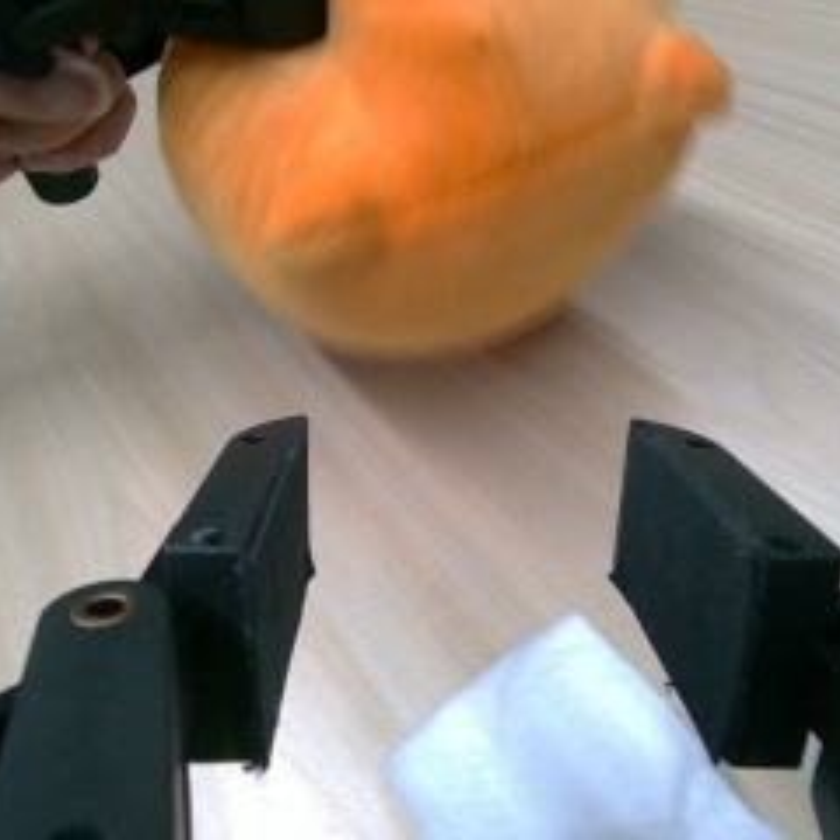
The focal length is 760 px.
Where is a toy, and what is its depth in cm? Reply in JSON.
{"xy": [421, 180], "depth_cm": 16.1}
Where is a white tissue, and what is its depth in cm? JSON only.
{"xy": [561, 750], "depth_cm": 15.6}
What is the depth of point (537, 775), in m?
0.155
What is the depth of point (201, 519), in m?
0.075
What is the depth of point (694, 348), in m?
0.227
